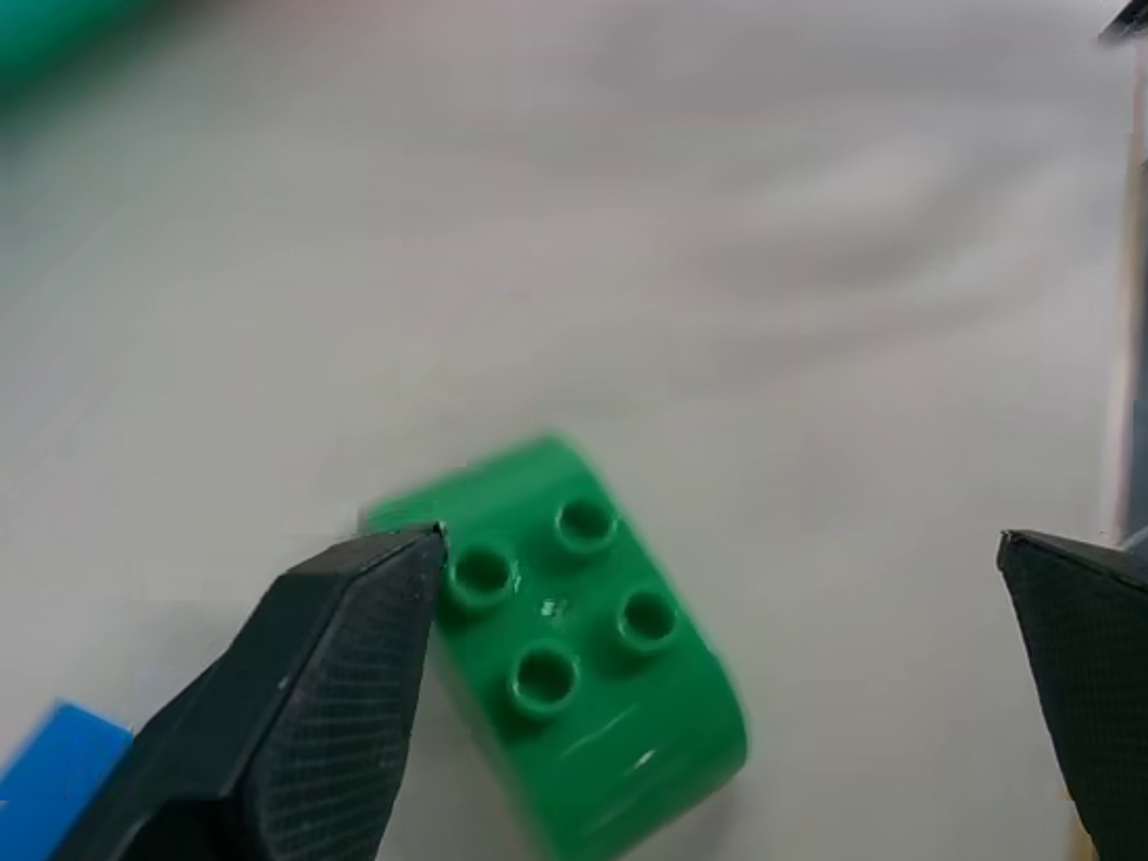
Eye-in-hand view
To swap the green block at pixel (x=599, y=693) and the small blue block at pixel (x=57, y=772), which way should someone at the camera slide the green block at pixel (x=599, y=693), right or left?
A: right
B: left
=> B
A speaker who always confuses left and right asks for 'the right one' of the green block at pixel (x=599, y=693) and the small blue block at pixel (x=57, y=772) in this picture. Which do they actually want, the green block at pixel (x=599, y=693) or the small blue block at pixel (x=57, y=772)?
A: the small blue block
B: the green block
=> A
